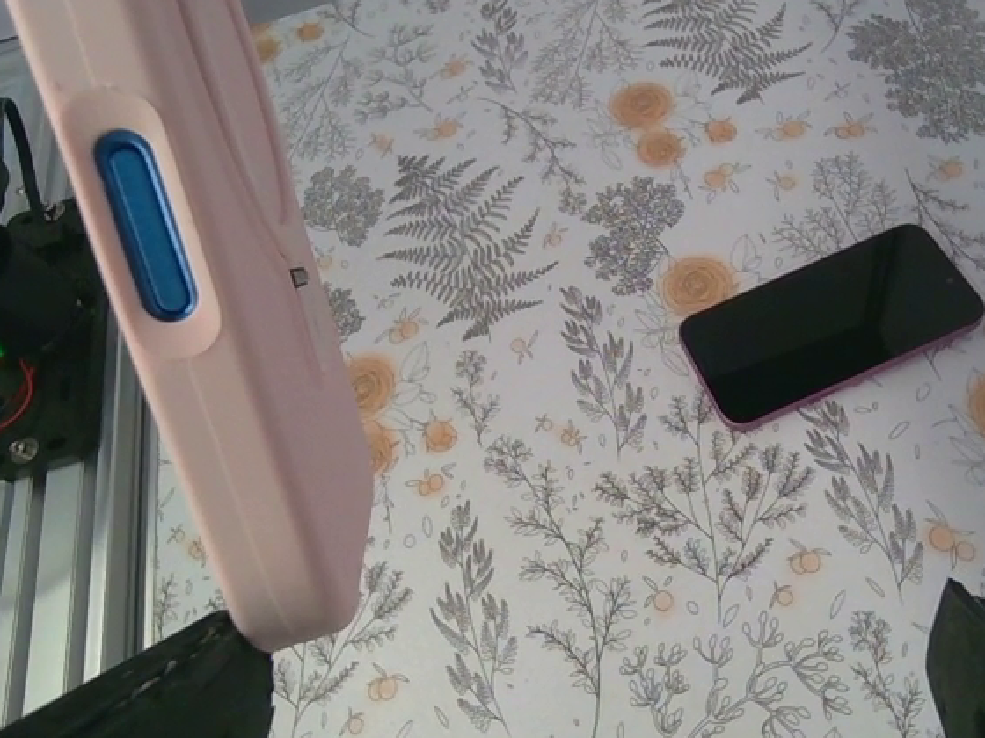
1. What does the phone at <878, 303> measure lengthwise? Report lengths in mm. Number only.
147
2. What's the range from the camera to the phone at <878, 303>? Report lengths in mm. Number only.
392
